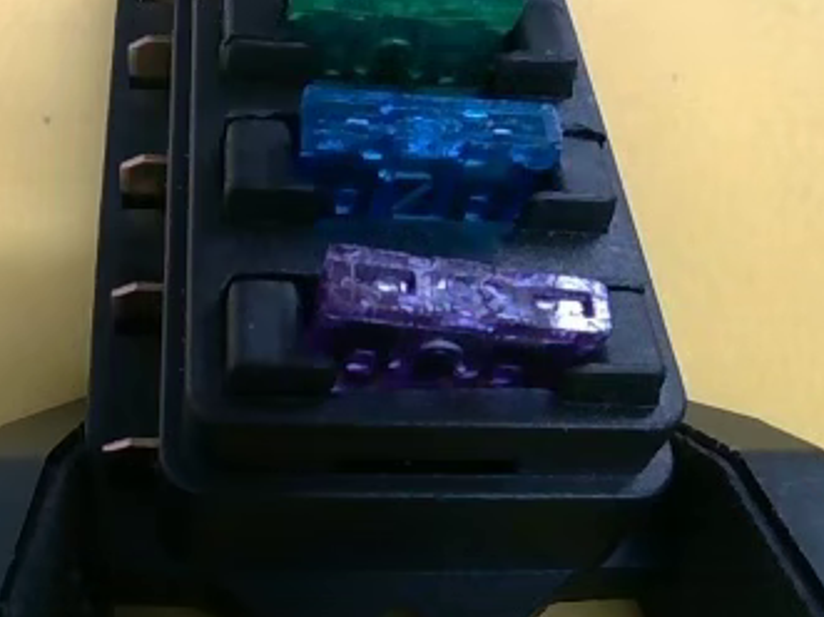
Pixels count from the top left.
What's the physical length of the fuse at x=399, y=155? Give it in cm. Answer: 2.0 cm
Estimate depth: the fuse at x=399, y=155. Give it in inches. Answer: 2.9 in
